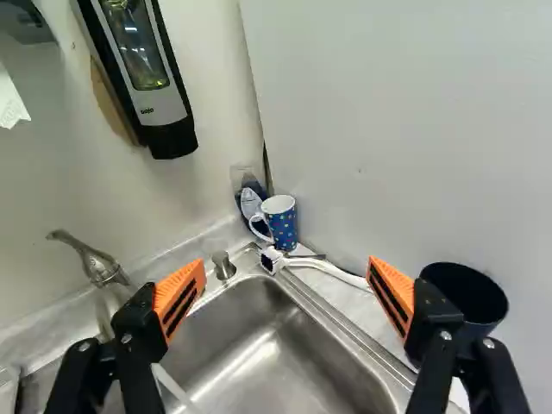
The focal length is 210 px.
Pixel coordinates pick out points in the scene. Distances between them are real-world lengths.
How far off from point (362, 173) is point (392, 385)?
0.332 m

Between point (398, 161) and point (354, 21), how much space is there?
0.621ft

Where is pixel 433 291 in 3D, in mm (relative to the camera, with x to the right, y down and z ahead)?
(89, 46, 122)

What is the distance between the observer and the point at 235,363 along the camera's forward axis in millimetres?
532

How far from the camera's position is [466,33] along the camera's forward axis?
0.187 meters

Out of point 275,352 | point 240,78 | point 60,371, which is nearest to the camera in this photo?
point 60,371

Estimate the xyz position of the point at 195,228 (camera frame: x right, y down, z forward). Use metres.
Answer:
(-0.243, 0.036, 0.564)

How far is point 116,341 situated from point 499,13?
1.201 feet

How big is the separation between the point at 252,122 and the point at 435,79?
0.428 meters

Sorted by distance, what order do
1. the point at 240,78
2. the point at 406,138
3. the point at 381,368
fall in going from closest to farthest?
the point at 406,138 → the point at 381,368 → the point at 240,78

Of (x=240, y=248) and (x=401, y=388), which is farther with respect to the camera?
(x=240, y=248)

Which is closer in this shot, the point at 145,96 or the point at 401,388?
the point at 401,388

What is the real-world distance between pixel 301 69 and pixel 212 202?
381 mm

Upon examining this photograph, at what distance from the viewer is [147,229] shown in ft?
1.600

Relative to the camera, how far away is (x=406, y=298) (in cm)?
12.4

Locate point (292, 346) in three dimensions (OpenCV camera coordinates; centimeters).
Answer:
(2.3, 34.6, 54.0)

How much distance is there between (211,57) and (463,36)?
0.444 metres

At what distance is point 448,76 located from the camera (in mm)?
212

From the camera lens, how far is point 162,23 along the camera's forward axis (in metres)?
0.311

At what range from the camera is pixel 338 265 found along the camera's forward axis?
50.8cm

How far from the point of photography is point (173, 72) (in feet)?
1.125

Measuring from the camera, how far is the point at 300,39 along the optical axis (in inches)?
12.97

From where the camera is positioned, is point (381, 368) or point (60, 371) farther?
point (381, 368)
